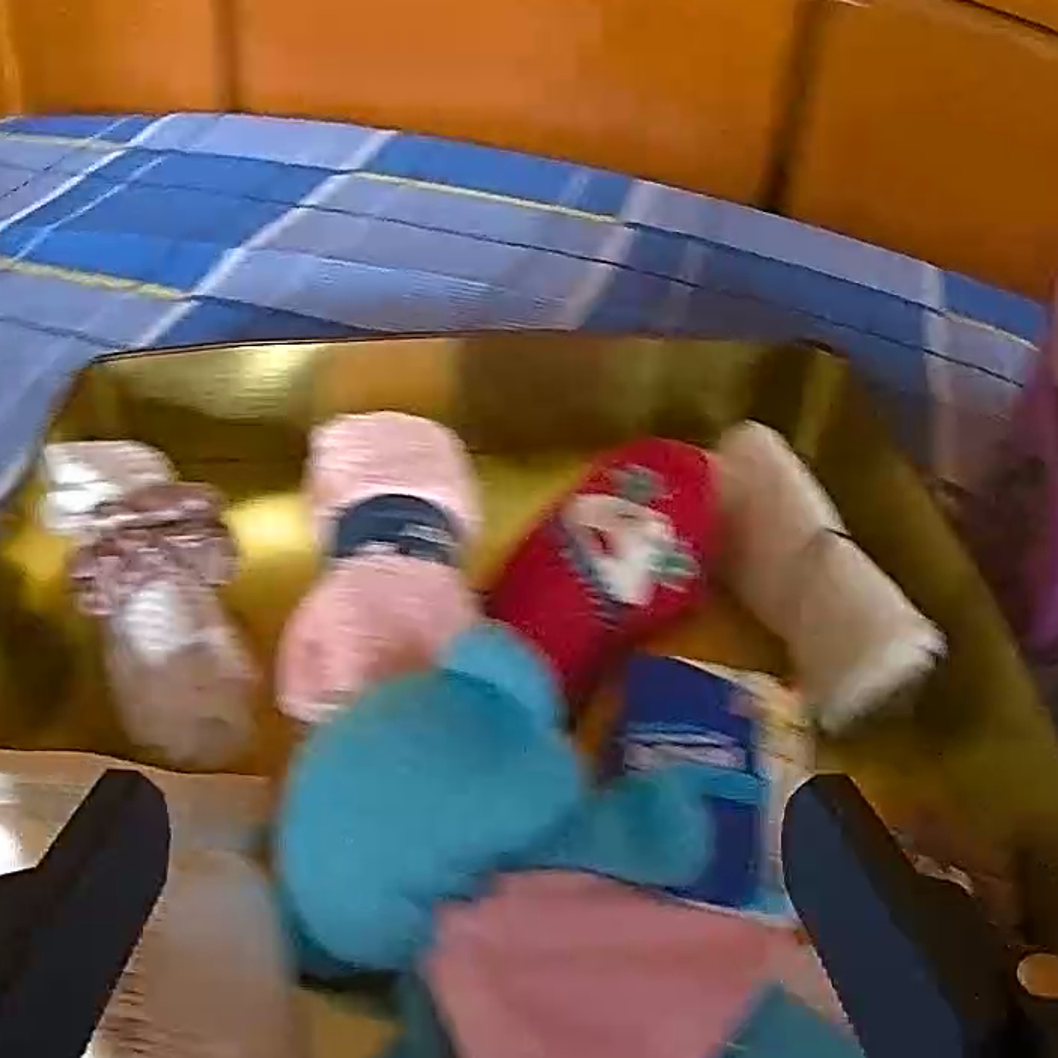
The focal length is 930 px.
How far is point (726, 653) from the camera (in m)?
0.28
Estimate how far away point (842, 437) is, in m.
0.31
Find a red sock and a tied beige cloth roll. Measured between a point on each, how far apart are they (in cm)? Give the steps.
Red sock: at (617, 559), depth ≈ 26.3 cm
Tied beige cloth roll: at (860, 641), depth ≈ 23.6 cm
Offset in the image plane ≈ 6.8 cm
Depth offset = 26.3 - 23.6 = 2.7 cm
Total distance = sqrt(offset in the image plane^2 + depth offset^2) = sqrt(6.8^2 + 2.7^2) = 7.3 cm
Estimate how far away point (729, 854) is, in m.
0.20
